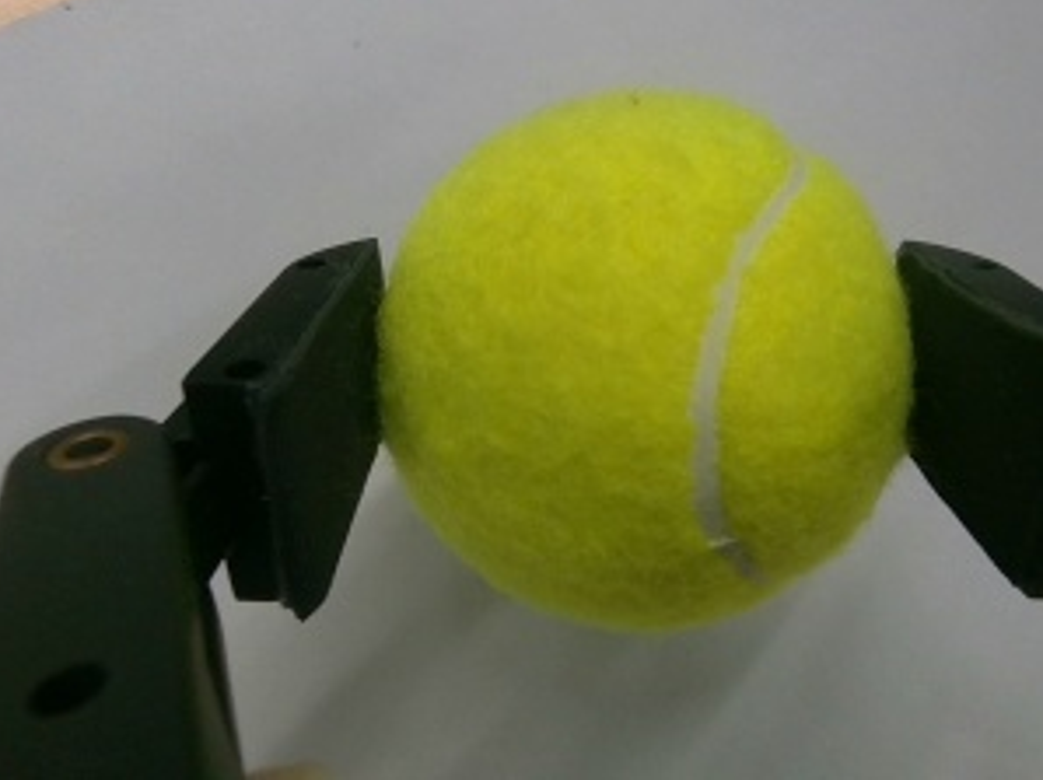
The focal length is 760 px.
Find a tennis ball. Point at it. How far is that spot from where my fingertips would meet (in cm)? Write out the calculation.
Where the fingertips would meet: pixel (621, 327), depth: about 10.8 cm
Tennis ball: pixel (645, 372), depth: about 8.0 cm
Forward = object depth - fingertip depth = 8.0 - 10.8 = -2.8 cm
Right of the fingertips: about 0.1 cm
Down from the fingertips: about 0.6 cm
Distance = sqrt(forward^2 + right^2 + down^2) = sqrt((-2.8)^2 + 0.1^2 + 0.6^2) = 2.9 cm
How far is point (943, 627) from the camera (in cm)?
13.7
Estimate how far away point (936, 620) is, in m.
0.14
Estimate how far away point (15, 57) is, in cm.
16.6
